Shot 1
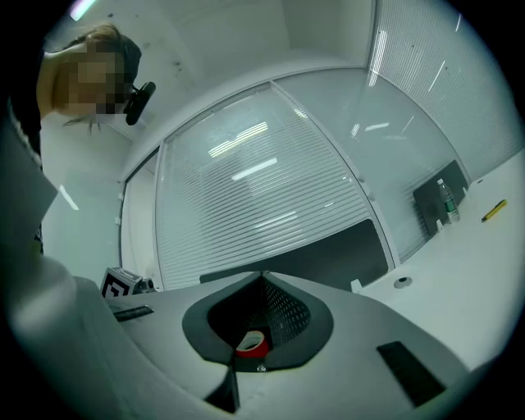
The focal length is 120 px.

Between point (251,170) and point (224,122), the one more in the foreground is point (251,170).
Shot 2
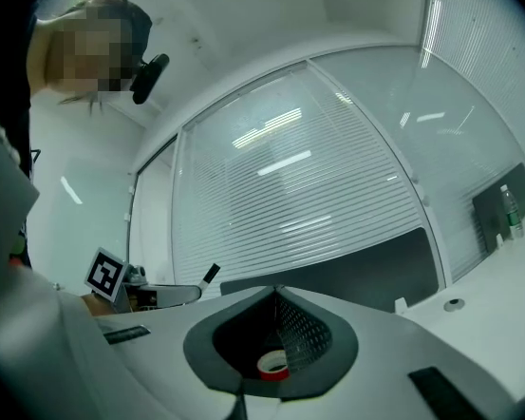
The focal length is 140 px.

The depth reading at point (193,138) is 105.3 cm.
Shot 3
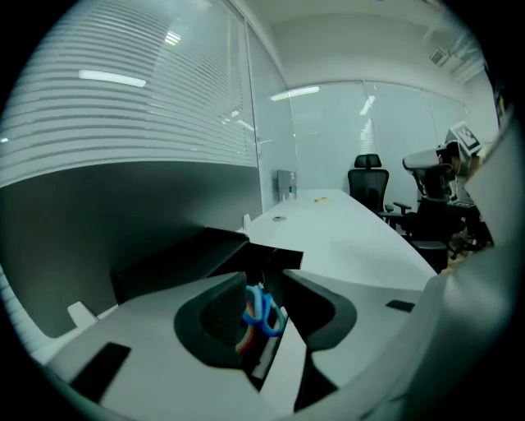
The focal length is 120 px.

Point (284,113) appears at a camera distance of 116.4 cm.
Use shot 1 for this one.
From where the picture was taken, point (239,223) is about 56.4 cm away.
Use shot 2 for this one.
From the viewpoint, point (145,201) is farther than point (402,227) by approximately 99.1 cm.
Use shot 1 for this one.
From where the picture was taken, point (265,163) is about 61.6 cm away.
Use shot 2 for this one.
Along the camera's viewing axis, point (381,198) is 41.0 cm out.
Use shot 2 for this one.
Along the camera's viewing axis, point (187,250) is 72.7 cm out.
